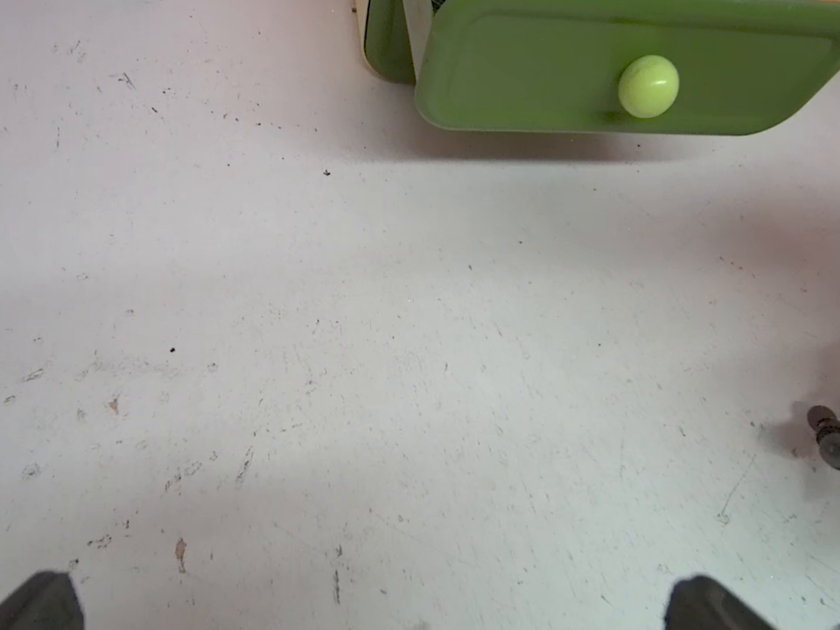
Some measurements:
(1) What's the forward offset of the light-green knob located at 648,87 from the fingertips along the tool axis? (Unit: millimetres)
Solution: 190 mm
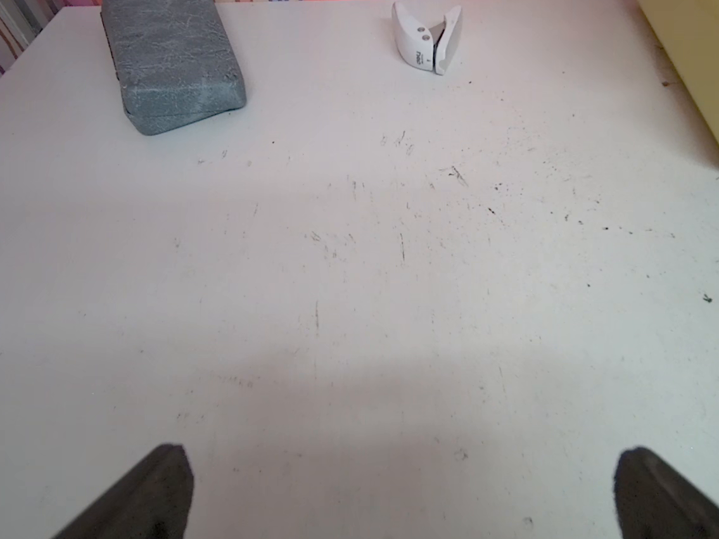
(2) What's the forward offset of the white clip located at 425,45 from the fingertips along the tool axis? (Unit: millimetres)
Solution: 250 mm
